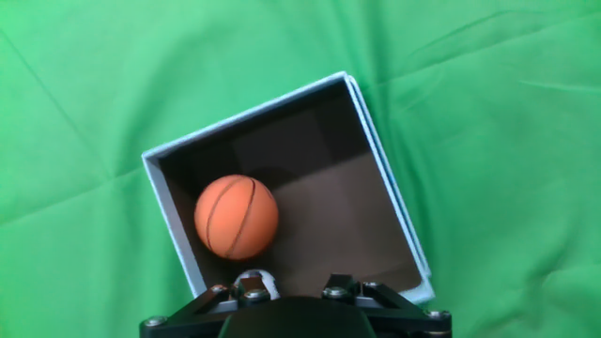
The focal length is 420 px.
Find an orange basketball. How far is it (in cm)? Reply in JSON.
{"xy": [237, 207], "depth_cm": 28.9}
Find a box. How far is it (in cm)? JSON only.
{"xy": [299, 142], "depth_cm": 34.0}
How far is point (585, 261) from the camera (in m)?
0.319
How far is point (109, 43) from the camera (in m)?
0.361
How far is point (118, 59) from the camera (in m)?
0.360
